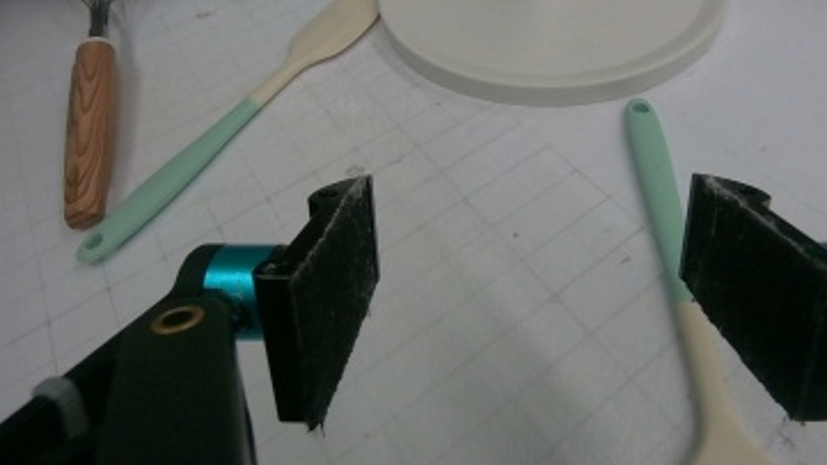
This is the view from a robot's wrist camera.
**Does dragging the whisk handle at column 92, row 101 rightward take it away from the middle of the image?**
no

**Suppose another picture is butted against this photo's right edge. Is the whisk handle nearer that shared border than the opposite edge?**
no

